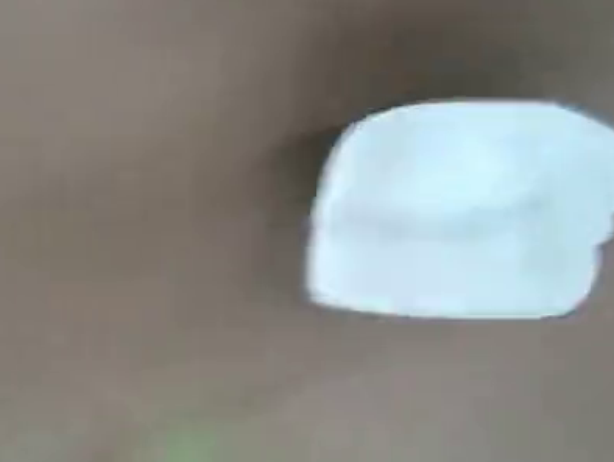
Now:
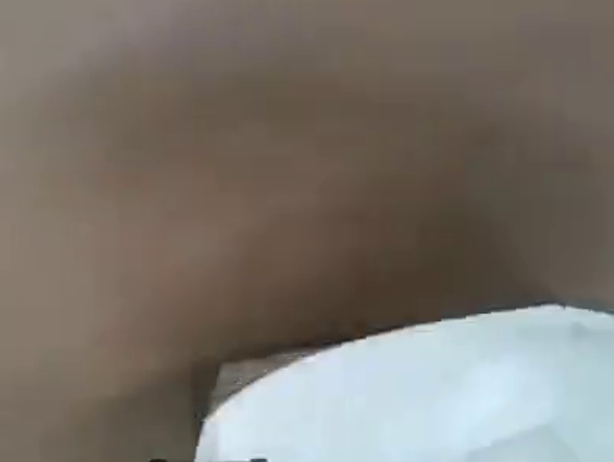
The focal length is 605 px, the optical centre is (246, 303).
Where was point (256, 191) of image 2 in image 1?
out of view
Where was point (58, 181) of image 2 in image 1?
out of view
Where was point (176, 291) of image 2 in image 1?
[344, 62]
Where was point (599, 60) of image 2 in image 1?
out of view
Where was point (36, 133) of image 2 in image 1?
out of view
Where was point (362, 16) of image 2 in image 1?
out of view
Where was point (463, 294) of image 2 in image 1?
[523, 73]
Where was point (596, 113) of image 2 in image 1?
out of view
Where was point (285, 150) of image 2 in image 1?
out of view
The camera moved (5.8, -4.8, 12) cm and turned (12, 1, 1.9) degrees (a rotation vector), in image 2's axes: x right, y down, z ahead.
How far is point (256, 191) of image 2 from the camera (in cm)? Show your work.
Same point in image 1: out of view, so can't triangulate
Depth ≈ 16.4 cm
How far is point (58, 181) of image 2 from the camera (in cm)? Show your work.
Same point in image 1: out of view, so can't triangulate
Depth ≈ 16.0 cm
